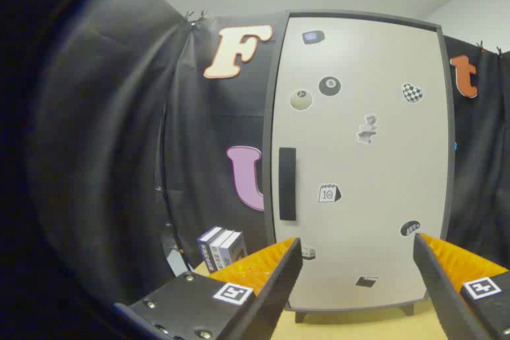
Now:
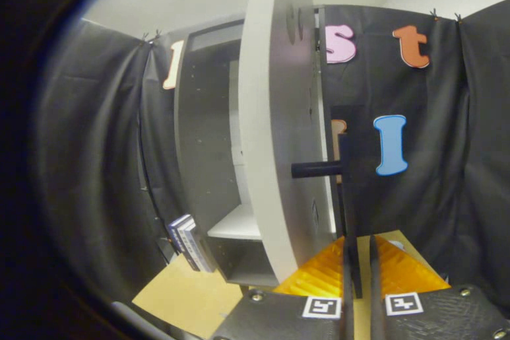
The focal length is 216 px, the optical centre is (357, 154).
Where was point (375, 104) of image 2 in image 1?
hidden
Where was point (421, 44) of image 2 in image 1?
[471, 75]
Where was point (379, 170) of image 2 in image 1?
hidden
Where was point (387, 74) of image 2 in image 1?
hidden
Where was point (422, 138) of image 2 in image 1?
[467, 165]
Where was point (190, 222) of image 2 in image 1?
[225, 238]
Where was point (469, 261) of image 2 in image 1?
hidden
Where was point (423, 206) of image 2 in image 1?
[459, 227]
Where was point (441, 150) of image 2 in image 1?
[480, 175]
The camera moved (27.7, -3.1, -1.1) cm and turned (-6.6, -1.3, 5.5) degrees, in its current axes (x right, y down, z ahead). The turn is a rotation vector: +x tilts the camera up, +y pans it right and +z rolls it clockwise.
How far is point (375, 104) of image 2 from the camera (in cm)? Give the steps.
Same point in image 1: hidden, so can't triangulate
Depth: about 97.6 cm
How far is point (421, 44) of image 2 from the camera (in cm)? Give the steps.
Same point in image 1: (471, 75)
Lens distortion: too large to triangulate
Depth: about 96.9 cm
